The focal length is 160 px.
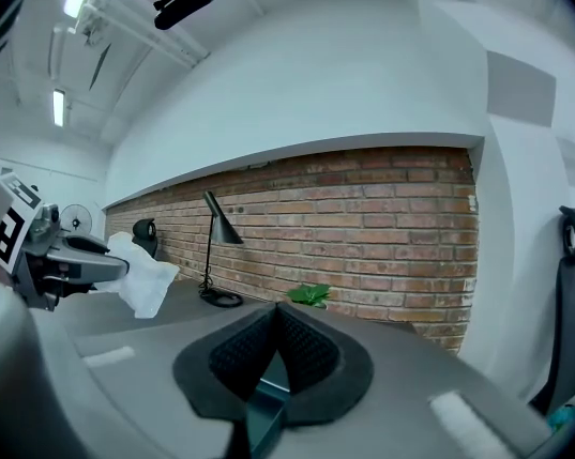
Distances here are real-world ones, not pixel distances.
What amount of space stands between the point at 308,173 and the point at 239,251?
1.735ft

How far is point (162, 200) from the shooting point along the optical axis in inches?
48.25

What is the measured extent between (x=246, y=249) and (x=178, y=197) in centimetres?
80.0

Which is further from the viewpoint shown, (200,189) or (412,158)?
(200,189)

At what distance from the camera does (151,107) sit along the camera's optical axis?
4.688 feet

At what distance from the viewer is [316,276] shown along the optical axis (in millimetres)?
672

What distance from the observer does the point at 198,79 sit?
3.175ft

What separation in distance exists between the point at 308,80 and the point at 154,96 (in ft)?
8.248

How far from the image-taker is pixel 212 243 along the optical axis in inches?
36.19

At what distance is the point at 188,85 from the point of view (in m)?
1.029

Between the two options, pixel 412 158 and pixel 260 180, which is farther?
pixel 260 180

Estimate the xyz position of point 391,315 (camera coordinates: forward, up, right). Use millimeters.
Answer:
(544, -337, 409)

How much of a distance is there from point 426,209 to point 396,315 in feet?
1.385

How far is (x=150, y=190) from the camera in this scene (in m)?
1.215

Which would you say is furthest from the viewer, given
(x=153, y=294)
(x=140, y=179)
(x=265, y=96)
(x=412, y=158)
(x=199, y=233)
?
(x=140, y=179)

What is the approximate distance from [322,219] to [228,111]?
79.3 cm

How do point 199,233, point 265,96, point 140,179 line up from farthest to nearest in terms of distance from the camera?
point 140,179
point 199,233
point 265,96

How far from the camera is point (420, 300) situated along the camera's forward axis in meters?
0.506

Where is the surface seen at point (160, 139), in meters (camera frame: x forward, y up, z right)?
(1.115, 0.825, -1.165)

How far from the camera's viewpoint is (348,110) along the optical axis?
509 millimetres

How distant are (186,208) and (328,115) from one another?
3.519 feet

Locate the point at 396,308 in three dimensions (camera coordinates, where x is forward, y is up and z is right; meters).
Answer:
(0.539, -0.309, 0.426)
